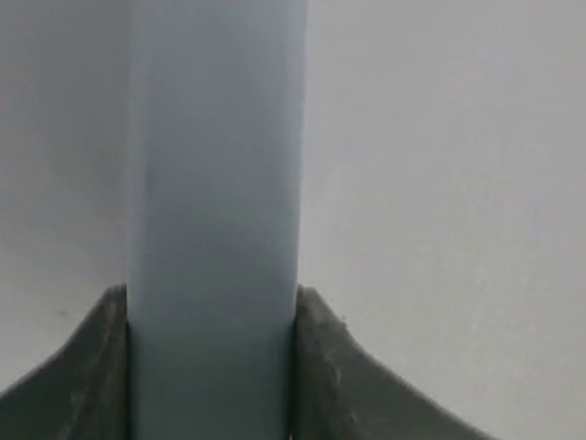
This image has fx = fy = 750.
how far the point at x=344, y=179 from the point at x=502, y=256
a) 115 millimetres b) 38 millimetres c) 22 millimetres d) 67 millimetres
b
how far the point at x=70, y=33 from the point at x=519, y=264
a) 105 millimetres b) 43 millimetres c) 67 millimetres
a
how far the point at x=193, y=415 from the point at x=210, y=237
a) 6 millimetres b) 63 millimetres c) 29 millimetres d) 14 millimetres
c
As seen in the photo, which lies farther from the camera: the point at x=469, y=379 or the point at x=70, y=33?
a) the point at x=469, y=379 b) the point at x=70, y=33
a
Camera-wise, the point at x=344, y=179 or the point at x=193, y=415, which is closer?
a) the point at x=344, y=179 b) the point at x=193, y=415
b
Estimate depth: the point at x=210, y=237.
a) 253 millimetres b) 117 millimetres c) 80 millimetres d) 172 millimetres
b
I'm checking: the point at x=502, y=256 further than 100 millimetres from the camera?
a) No b) Yes
b
Tell me the distance from the camera to the point at x=519, y=264.
a) 84 millimetres b) 164 millimetres
b
